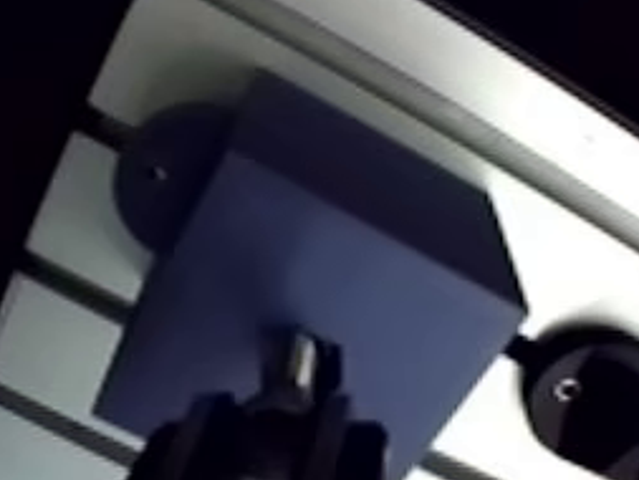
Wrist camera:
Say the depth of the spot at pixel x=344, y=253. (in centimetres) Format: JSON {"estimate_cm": 20.5}
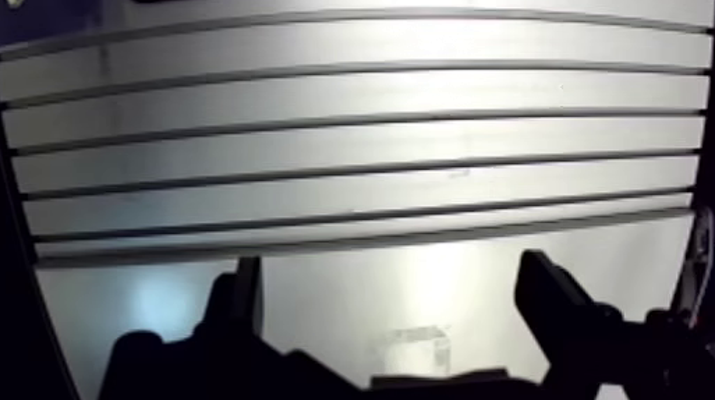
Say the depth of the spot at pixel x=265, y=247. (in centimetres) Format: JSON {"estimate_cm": 54.1}
